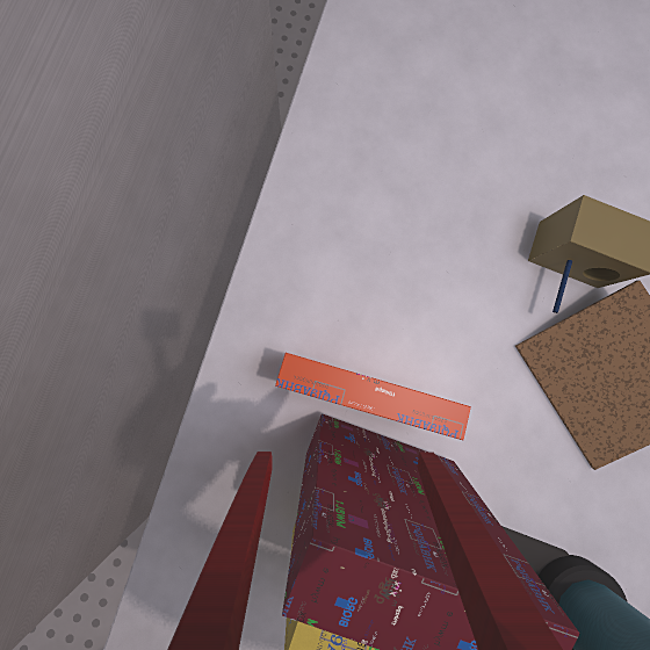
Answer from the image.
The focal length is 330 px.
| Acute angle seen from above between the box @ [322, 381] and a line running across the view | 16° |
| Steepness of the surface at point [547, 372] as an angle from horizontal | 15° |
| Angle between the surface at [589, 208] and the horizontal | 0° |
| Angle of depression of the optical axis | 82° |
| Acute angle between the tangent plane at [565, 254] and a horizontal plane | 90° |
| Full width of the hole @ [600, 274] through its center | 1.3 inches |
